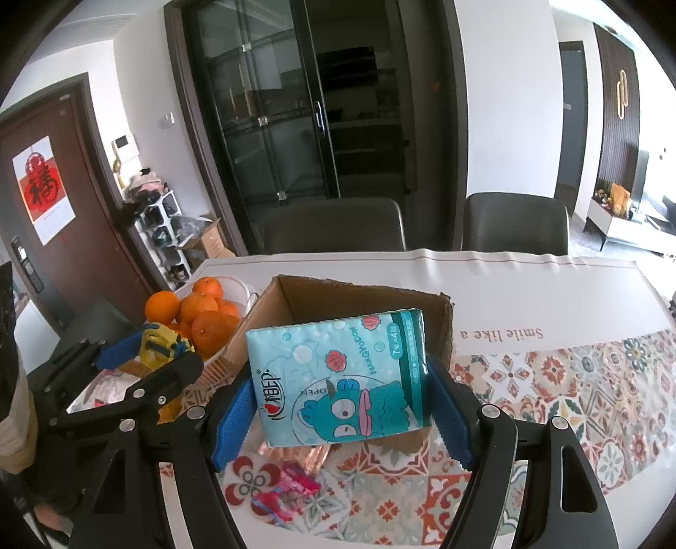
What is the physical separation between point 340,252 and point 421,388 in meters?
0.565

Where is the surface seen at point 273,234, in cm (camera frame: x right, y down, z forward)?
(-18.3, -15.2, 67.0)

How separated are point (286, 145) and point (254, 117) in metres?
0.275

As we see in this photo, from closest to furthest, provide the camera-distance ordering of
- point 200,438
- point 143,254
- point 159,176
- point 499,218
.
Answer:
1. point 200,438
2. point 499,218
3. point 159,176
4. point 143,254

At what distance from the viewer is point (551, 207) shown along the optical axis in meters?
0.539

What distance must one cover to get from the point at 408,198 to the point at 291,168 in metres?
0.746

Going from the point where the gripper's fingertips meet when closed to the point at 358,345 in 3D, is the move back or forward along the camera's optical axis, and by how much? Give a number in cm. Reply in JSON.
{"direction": "back", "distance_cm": 3.3}

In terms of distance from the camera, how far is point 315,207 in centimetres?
62.7

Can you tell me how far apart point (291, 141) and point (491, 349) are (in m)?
1.417

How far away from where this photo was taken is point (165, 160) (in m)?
1.301

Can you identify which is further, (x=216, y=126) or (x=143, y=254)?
(x=143, y=254)

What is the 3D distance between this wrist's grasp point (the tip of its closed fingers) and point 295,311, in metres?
0.270

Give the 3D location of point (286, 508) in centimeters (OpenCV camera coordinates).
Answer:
(-6.8, 26.8, 23.2)

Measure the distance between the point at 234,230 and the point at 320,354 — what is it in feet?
5.989

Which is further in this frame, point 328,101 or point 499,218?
point 328,101

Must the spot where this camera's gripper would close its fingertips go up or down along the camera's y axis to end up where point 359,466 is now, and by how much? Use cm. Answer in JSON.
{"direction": "down", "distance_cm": 19.1}

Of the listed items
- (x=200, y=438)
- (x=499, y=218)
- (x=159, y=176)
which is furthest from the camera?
(x=159, y=176)

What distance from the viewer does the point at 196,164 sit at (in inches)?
51.97

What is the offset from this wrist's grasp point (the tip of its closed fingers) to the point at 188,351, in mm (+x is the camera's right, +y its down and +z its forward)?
(-90, -2, 0)

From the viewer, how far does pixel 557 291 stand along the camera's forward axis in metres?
0.430

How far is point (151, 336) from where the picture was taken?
0.412 feet

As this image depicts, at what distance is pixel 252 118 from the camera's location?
120.5cm

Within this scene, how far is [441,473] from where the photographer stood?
0.253 meters

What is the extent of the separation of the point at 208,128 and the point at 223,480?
67.91 inches

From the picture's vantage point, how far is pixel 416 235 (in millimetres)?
1711

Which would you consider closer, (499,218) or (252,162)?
(499,218)

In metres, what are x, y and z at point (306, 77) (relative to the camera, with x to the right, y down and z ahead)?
(-0.180, -1.105, 1.008)
